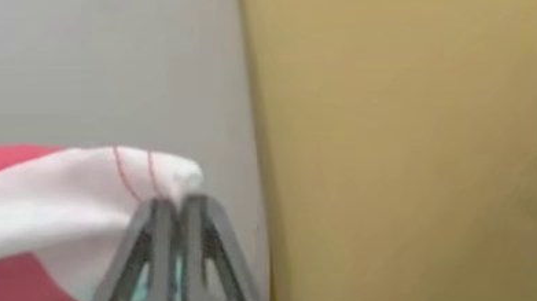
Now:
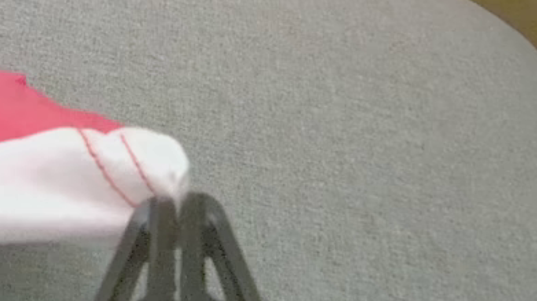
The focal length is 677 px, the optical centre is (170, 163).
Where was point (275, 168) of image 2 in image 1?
out of view
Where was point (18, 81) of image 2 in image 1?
out of view
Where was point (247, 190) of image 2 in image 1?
out of view
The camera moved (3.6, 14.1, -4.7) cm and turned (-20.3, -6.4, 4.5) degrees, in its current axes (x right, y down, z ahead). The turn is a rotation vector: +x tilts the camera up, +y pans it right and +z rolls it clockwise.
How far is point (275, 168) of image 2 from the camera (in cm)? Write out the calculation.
Same point in image 1: out of view, so can't triangulate
Depth ≈ 27.3 cm
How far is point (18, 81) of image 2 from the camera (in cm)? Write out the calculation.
Same point in image 1: out of view, so can't triangulate
Depth ≈ 24.0 cm
